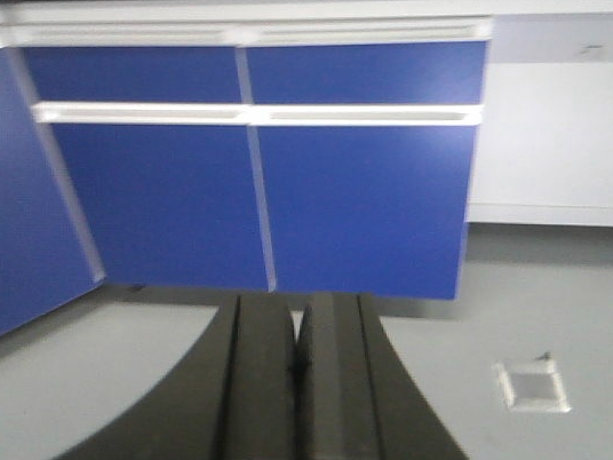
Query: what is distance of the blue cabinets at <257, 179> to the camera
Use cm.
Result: roughly 97.1 centimeters
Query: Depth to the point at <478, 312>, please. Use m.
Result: roughly 1.274 meters
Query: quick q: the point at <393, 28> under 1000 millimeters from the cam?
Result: yes
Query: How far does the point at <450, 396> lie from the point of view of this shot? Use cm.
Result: roughly 111.0 centimeters
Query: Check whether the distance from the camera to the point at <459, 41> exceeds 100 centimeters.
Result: no
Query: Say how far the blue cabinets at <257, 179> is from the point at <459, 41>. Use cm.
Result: roughly 39.4 centimeters
